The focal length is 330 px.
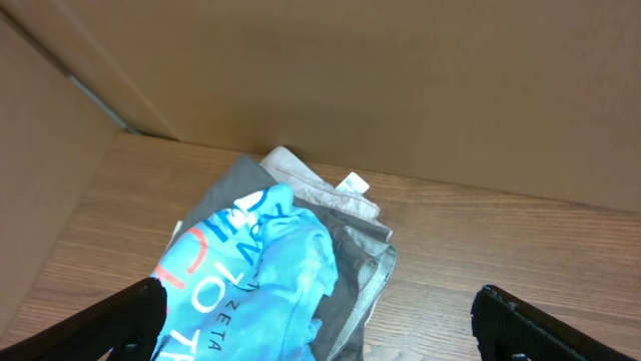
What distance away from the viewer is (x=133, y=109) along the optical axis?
49.5 centimetres

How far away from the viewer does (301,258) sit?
1.166 feet

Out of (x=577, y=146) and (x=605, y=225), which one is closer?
(x=577, y=146)

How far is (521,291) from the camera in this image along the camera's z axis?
44.5cm

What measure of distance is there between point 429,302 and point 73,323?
0.443 meters

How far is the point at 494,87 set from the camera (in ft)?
1.037

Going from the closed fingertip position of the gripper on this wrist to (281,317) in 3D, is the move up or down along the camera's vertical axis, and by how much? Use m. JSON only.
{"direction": "down", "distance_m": 0.102}

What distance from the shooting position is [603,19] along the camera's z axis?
0.238 metres

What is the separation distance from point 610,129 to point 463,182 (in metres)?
0.193

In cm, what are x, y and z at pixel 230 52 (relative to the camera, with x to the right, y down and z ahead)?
(-9.4, -13.3, 33.6)

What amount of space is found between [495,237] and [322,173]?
27.9 cm

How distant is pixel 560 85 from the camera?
29.9 cm

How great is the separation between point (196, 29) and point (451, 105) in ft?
0.894

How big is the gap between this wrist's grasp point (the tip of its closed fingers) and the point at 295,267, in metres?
0.264

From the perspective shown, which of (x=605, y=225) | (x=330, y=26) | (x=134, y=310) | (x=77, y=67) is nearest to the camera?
(x=134, y=310)

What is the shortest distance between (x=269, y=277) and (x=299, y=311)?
0.048 metres

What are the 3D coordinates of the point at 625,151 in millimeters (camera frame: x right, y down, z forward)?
(348, -34, 369)

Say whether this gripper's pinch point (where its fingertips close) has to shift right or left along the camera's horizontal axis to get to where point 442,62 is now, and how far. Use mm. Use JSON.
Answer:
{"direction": "right", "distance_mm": 112}

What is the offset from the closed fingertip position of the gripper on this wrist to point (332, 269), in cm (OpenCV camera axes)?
(1.3, 6.6, 27.4)

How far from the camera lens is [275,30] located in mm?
300

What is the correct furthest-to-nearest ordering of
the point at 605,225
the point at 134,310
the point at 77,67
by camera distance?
the point at 605,225, the point at 77,67, the point at 134,310

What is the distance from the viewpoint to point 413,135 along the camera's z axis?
0.415 meters

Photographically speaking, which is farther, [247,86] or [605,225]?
[605,225]

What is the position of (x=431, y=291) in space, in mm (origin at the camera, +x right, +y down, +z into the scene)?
(151, 151, 446)

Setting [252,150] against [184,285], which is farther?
[252,150]

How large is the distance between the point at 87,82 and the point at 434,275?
1.813 ft

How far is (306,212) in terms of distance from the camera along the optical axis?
40.4cm
